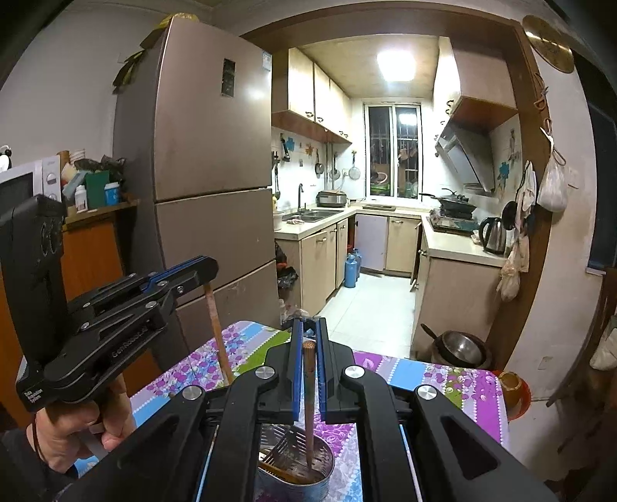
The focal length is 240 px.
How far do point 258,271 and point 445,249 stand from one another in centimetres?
99.4

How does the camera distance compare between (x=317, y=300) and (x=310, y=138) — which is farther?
(x=310, y=138)

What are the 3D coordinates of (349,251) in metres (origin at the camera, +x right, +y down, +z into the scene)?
(0.496, -0.130, 2.779)

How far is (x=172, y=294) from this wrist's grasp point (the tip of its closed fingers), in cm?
8.8

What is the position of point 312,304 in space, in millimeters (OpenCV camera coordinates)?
(36, 326, 1839)

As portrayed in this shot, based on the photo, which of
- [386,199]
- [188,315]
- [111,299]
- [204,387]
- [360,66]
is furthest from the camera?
[386,199]

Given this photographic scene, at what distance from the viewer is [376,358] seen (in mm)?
532

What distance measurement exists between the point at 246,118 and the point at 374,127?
259.1 cm

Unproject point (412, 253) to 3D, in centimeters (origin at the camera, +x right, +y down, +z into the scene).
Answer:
(120.7, -10.5, 254.2)

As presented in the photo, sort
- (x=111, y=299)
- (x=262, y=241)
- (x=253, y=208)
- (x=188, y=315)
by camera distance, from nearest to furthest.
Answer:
(x=111, y=299) < (x=188, y=315) < (x=253, y=208) < (x=262, y=241)

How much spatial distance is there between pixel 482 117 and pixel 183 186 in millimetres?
1736

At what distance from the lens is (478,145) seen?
1291mm

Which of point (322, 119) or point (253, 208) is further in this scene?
point (322, 119)

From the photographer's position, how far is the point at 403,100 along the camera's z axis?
2.387 meters

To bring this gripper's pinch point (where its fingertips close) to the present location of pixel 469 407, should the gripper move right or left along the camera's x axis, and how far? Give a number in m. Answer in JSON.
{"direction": "right", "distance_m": 0.332}

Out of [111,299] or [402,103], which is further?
[402,103]

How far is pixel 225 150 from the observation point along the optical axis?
2.459 ft

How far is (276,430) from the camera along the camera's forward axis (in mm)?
261

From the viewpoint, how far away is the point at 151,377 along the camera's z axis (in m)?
0.829

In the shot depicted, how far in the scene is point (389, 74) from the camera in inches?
69.27

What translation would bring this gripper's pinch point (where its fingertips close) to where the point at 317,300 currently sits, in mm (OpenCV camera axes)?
(77, 265, 1792)

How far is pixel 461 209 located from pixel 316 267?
4.031 feet

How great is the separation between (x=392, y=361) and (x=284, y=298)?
1210 millimetres

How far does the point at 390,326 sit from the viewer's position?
1830 millimetres

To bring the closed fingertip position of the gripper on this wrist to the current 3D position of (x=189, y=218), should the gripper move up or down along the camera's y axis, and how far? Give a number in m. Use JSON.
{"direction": "up", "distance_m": 0.180}

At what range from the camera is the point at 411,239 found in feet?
8.181

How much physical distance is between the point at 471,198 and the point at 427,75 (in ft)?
4.392
